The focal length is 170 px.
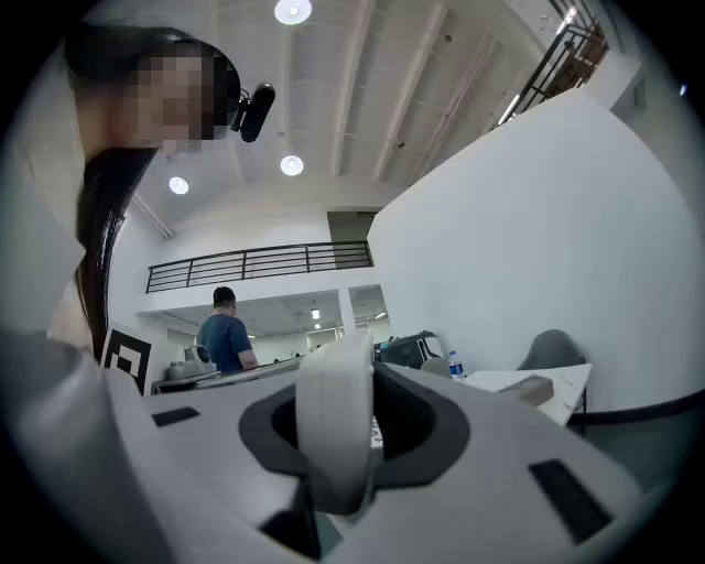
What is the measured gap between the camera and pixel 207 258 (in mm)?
3001

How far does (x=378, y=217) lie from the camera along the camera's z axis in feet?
10.49

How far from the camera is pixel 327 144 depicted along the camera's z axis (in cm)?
354.1

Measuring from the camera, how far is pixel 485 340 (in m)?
1.29

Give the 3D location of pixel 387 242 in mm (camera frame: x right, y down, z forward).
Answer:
(558, -725, 2980)

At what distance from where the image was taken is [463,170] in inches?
50.72

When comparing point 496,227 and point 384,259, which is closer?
point 496,227

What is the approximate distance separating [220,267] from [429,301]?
406.9 centimetres

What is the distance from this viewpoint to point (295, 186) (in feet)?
13.28

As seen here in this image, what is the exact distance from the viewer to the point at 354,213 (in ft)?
17.03

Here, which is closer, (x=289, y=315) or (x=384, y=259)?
(x=384, y=259)

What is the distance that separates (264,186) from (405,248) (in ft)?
13.52

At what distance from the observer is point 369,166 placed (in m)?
4.38

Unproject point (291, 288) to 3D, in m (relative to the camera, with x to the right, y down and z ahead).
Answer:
(-1.272, 0.110, 3.115)

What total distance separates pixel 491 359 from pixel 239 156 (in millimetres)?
5944

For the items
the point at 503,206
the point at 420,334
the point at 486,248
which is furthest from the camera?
the point at 420,334

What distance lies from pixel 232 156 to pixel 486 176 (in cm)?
498.7
